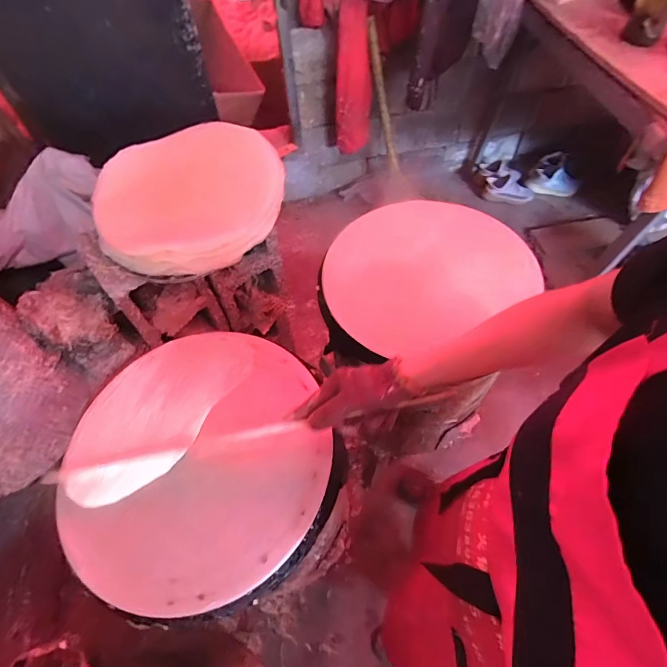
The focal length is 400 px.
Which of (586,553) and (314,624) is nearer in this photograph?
(586,553)

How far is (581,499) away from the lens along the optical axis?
0.739ft

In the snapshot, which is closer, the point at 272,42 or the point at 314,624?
the point at 314,624

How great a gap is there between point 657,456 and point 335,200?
1.814m

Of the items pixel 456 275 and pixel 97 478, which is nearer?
pixel 97 478

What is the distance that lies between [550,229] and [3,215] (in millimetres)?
2053

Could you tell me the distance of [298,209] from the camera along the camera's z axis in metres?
1.869

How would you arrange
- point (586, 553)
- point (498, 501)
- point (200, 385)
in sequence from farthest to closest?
point (200, 385), point (498, 501), point (586, 553)

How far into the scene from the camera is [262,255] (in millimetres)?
1002

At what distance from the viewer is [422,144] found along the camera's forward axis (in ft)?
6.275

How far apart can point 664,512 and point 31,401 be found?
948 mm

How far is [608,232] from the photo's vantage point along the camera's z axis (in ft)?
6.057

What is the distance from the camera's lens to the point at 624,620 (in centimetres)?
19.4

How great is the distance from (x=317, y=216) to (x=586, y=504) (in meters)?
1.808

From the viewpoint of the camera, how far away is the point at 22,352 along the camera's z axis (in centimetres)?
74.3

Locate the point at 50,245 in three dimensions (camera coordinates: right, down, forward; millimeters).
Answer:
(-819, -255, 1150)

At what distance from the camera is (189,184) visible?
75.1cm

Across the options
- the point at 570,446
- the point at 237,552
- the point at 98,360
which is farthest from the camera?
the point at 98,360

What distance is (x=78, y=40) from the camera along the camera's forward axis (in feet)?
3.434

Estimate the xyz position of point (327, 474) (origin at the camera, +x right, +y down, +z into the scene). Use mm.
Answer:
(-8, 185, 521)

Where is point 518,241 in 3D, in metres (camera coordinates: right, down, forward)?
(0.335, -0.166, 0.719)

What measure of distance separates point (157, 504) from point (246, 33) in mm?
2297

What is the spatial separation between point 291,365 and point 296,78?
1.406m
